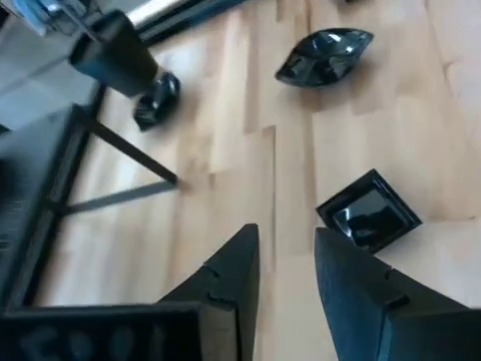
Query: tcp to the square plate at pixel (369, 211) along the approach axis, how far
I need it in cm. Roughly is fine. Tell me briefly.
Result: 15 centimeters ahead.
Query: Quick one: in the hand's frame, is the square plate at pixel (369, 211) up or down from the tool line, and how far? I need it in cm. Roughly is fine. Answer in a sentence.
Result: The up/down offset of the square plate at pixel (369, 211) from the tool axis, in the gripper's frame, is 6 centimeters down.
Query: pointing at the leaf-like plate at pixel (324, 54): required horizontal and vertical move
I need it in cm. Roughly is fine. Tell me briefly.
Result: Just 6 centimeters to the right and 7 centimeters up.
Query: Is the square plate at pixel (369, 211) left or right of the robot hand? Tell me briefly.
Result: From what I can see, right.
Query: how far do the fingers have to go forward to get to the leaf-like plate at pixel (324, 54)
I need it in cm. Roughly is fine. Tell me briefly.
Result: Approx. 28 centimeters.
